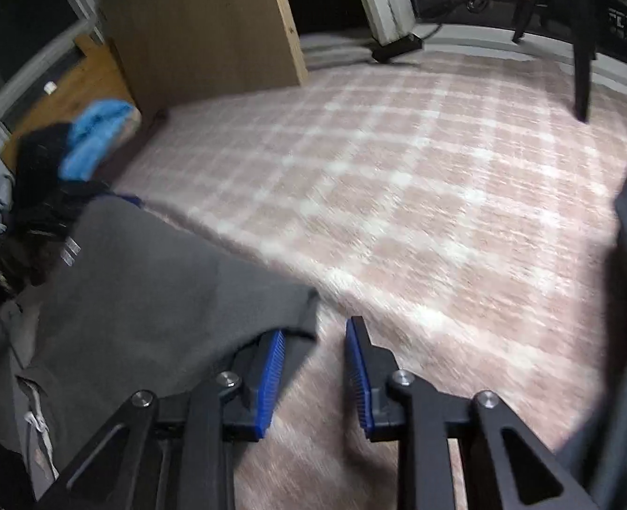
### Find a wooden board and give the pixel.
203,16

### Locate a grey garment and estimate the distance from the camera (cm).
151,293, 14.7 centimetres

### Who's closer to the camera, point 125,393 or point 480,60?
point 125,393

